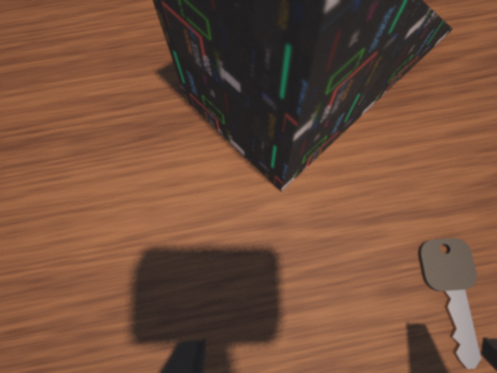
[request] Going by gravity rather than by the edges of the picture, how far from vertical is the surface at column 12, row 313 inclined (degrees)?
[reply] Roughly 90°
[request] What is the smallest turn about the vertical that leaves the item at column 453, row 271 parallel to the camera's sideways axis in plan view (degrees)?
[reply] Roughly 86°
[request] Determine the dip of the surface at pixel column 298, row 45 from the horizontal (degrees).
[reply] Roughly 90°
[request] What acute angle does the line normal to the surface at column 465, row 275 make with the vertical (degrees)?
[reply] Roughly 0°
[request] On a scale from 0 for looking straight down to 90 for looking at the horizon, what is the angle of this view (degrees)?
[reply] Roughly 17°
